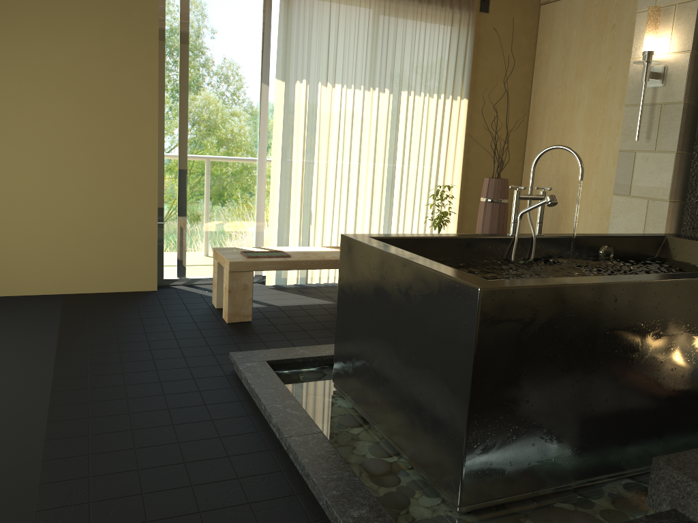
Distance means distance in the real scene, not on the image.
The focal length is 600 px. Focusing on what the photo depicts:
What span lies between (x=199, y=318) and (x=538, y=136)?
11.3 ft

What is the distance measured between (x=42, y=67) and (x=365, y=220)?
2603 mm

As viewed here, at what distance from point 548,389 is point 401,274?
2.09 ft

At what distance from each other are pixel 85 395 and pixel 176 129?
2.46 metres

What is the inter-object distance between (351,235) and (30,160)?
2599 millimetres

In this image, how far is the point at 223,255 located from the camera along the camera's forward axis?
3.95m

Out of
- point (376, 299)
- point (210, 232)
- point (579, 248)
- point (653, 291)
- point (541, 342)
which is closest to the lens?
point (541, 342)

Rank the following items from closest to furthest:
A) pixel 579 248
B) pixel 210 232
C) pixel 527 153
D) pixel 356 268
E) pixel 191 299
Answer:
pixel 356 268 → pixel 579 248 → pixel 191 299 → pixel 210 232 → pixel 527 153

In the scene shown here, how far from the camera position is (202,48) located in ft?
14.8

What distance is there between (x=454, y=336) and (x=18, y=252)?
343 centimetres

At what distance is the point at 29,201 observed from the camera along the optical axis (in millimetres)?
4098

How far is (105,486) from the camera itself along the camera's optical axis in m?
1.96

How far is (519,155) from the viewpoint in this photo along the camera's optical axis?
222 inches

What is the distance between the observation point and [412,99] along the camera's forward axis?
5.06 meters

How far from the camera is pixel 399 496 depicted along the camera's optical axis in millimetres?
1982

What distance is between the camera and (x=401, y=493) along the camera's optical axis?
2.00m

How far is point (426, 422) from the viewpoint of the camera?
2054 millimetres

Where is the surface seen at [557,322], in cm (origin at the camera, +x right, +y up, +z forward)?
(66, -22, 190)

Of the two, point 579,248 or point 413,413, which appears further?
point 579,248

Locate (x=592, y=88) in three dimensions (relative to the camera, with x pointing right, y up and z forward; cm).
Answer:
(197, 133, 488)

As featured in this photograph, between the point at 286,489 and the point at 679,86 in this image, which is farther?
the point at 679,86

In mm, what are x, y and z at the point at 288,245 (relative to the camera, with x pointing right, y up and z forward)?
(-483, 55, 4835)

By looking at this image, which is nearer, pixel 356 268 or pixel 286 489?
pixel 286 489
